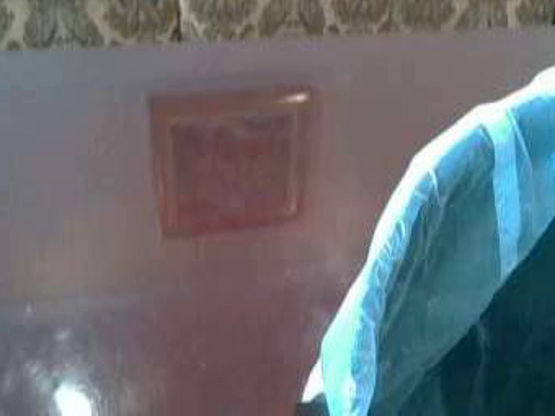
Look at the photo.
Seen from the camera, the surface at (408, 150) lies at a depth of 79 centimeters.
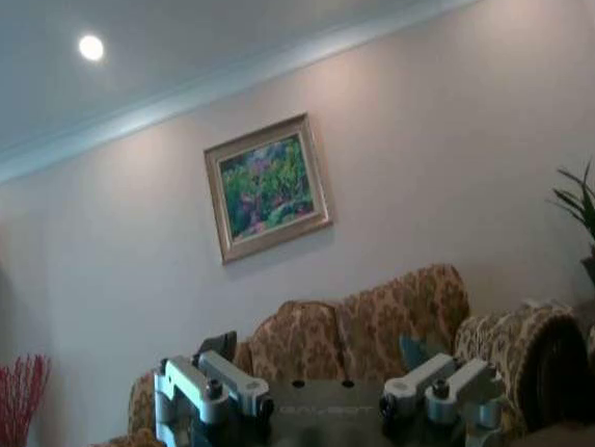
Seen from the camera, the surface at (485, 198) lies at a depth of 229 centimeters.
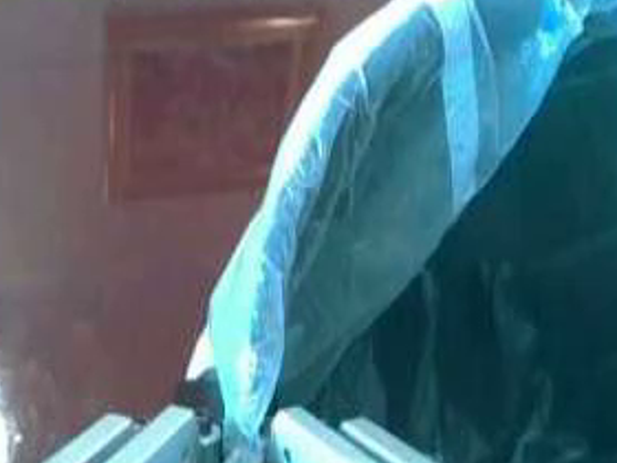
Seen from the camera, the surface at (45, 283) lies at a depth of 56 centimeters.
